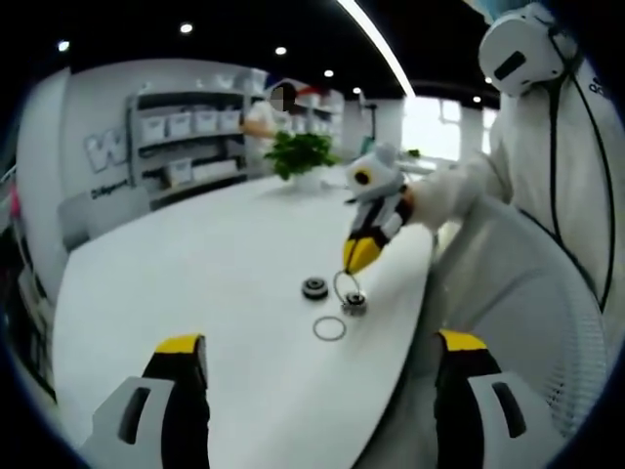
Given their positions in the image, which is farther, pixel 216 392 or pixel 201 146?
pixel 201 146

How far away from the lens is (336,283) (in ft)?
1.154

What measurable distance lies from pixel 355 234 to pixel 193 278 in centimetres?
32.2

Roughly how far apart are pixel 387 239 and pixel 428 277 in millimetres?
218

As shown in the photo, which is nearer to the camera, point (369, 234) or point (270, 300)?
point (369, 234)

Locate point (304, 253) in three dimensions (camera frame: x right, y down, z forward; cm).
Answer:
(-2.7, 3.1, 45.3)

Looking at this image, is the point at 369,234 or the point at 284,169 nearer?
the point at 369,234

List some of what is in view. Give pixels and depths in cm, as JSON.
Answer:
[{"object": "plant", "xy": [303, 150], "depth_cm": 85.9}, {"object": "wheel", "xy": [353, 301], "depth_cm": 28.6}]

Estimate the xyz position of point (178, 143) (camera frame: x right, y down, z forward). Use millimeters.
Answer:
(-1671, -1160, 1901)

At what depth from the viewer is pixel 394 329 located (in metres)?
0.256

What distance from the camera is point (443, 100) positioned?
3432 mm

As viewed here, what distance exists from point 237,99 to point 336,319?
9.435 ft

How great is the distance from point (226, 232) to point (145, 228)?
43.3cm

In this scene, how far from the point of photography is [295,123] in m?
3.260

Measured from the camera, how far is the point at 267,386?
0.183 m

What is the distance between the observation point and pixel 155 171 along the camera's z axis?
6.236 ft

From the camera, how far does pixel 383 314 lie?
286 mm

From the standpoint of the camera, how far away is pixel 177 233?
57.3cm
